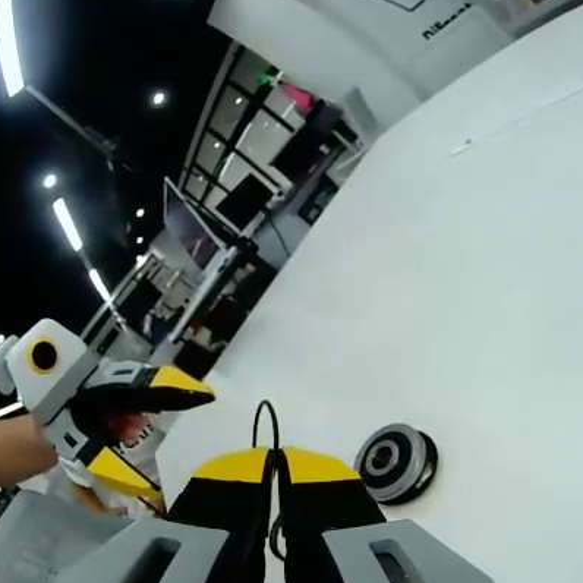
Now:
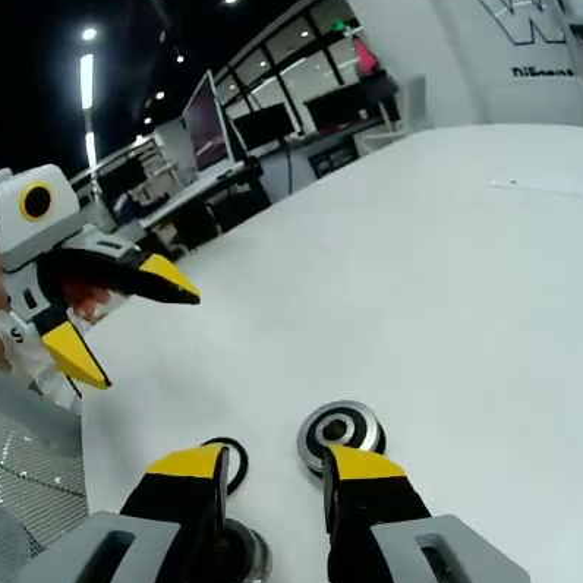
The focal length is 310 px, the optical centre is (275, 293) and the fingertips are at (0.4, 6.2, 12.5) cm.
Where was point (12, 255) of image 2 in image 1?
[42, 408]
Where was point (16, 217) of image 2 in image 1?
[32, 375]
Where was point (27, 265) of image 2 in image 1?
[60, 413]
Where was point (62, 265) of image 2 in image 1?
[93, 404]
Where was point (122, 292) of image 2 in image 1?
[152, 411]
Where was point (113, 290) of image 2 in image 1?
[146, 412]
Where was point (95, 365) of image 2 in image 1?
[141, 477]
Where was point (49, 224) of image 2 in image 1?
[63, 372]
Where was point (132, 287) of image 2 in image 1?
[156, 404]
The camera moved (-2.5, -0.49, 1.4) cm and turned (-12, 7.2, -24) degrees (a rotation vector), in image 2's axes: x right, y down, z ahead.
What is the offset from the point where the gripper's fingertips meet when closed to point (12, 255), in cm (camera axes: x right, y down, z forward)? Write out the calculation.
In image 1: (42, 408)
Lens distortion: too large to triangulate
Depth ~ 15.6 cm
Right of the camera ~ -18.3 cm
Down from the camera ~ -2.6 cm
From the fingertips = (right, down, depth) - fingertips = (-18.3, -2.6, 15.6) - (0.4, 6.2, 12.5) = (-18.7, -8.8, 3.1) cm
Is that point where the fingertips would close? no
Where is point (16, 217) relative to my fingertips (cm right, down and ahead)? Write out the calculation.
In image 1: (32, 375)
Lens distortion: too large to triangulate
Depth ~ 15.4 cm
Right of the camera ~ -18.0 cm
Down from the camera ~ -5.3 cm
From the fingertips = (right, down, depth) - fingertips = (-18.0, -5.3, 15.4) - (0.4, 6.2, 12.5) = (-18.4, -11.5, 2.9) cm
Is that point where the fingertips would close? no
